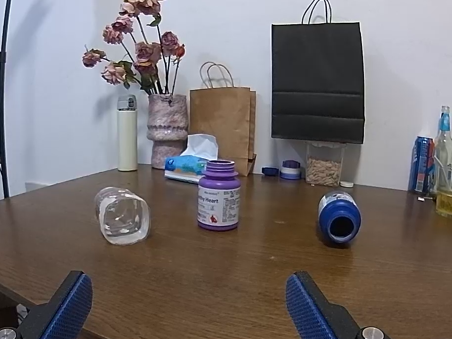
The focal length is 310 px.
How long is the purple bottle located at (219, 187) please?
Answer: roughly 10.3 centimeters
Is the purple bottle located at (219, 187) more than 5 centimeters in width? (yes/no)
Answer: yes
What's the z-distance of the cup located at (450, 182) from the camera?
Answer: roughly 52.5 centimeters
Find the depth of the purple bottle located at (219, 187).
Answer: roughly 43.6 centimeters
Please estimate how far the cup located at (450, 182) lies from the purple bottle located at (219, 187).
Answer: roughly 58.5 centimeters
